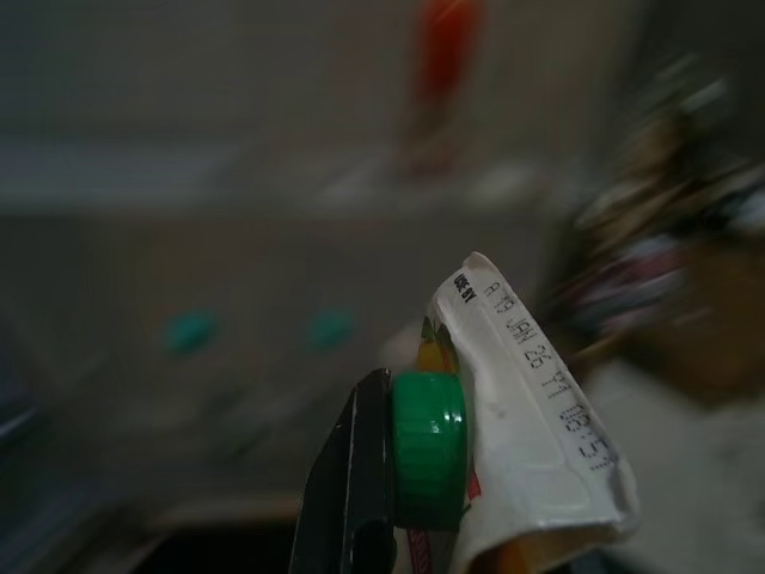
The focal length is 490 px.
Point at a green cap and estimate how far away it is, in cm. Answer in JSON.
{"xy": [428, 401], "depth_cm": 8.5}
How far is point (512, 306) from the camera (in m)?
0.091
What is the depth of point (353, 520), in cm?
6.8
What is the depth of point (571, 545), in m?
0.062
